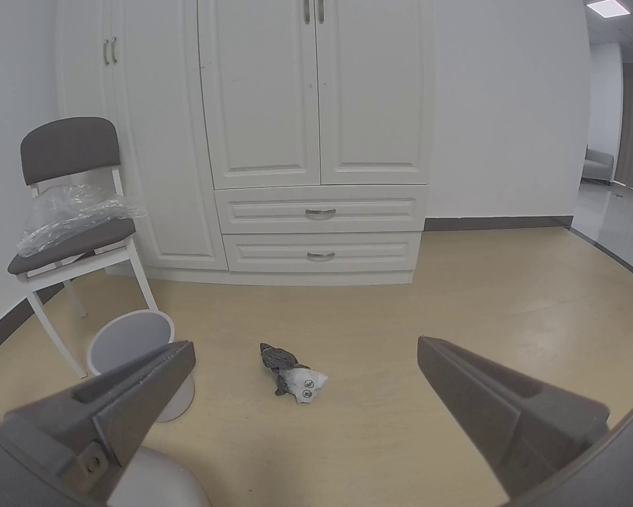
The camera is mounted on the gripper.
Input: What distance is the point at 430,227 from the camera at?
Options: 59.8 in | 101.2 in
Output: 59.8 in
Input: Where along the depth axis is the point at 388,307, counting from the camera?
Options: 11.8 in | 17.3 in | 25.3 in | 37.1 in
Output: 37.1 in
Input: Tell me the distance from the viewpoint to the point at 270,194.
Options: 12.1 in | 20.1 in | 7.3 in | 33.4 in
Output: 33.4 in
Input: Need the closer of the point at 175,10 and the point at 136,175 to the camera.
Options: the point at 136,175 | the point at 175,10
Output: the point at 175,10
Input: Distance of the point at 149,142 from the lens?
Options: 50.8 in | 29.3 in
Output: 29.3 in
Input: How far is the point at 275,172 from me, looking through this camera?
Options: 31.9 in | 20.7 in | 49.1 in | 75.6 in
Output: 31.9 in
